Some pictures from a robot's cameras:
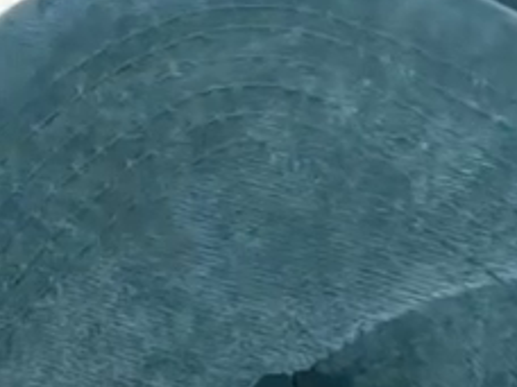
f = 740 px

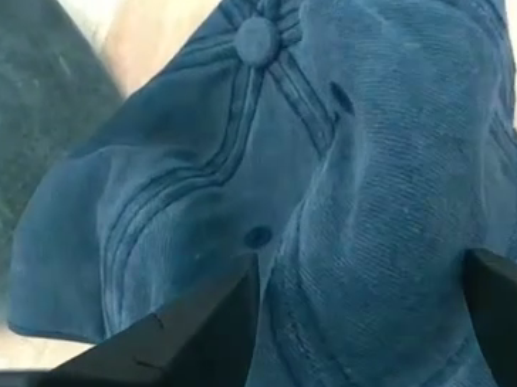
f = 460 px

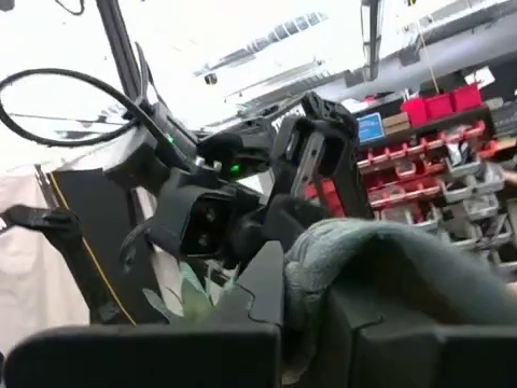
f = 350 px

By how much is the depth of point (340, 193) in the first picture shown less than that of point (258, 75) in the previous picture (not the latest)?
5.3 cm.
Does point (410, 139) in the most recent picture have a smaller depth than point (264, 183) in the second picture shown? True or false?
False.
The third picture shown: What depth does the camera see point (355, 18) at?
368.2 cm.
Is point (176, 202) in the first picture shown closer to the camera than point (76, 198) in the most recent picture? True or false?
True.
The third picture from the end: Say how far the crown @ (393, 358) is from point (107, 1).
6.9 cm.
